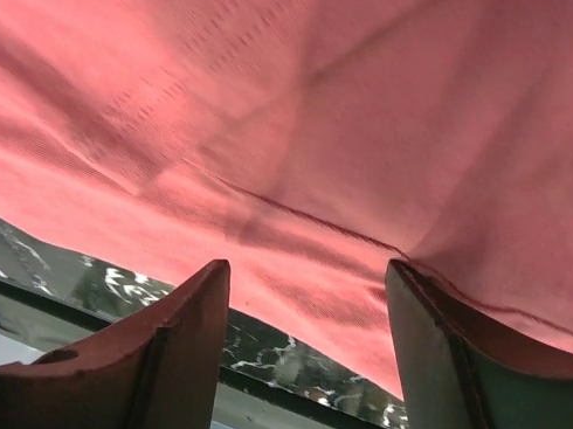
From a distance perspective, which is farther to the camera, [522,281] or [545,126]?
[522,281]

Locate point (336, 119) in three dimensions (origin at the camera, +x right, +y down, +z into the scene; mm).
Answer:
(12, -22, 107)

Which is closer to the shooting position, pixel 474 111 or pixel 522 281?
pixel 474 111

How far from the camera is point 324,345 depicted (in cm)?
18.4

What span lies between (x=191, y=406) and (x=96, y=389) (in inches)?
1.88

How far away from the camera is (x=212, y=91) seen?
112 millimetres

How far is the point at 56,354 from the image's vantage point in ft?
0.259

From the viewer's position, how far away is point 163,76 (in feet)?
0.371

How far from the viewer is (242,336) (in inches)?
9.81

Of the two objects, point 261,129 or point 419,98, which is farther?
point 261,129

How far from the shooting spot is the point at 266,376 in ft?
0.954

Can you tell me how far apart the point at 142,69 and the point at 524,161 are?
3.65 inches

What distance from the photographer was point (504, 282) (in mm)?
126

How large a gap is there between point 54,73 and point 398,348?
122 mm

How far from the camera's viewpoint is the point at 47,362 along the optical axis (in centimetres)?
7.2

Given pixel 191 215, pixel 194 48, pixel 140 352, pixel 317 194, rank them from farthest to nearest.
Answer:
pixel 191 215
pixel 317 194
pixel 194 48
pixel 140 352

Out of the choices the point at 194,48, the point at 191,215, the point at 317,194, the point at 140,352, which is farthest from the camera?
the point at 191,215

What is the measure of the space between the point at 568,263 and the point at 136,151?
0.122 m

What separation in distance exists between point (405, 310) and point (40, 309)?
1.024 ft

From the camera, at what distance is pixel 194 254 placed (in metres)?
0.176

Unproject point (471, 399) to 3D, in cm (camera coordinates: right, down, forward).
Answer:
(2.9, 2.9, 7.0)

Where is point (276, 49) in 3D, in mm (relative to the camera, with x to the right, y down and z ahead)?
(-2, -35, 97)

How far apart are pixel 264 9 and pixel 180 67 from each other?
2.8 centimetres
